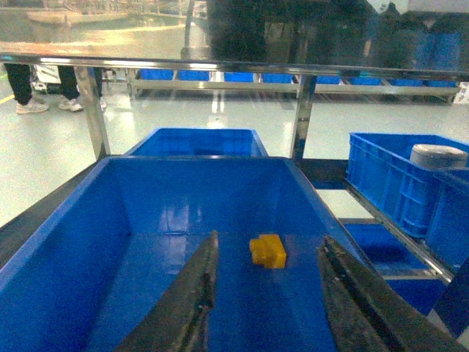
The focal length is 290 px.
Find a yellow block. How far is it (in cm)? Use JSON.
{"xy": [269, 251], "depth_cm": 53.5}
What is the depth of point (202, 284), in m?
0.077
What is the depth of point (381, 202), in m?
0.816
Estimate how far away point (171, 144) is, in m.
1.011
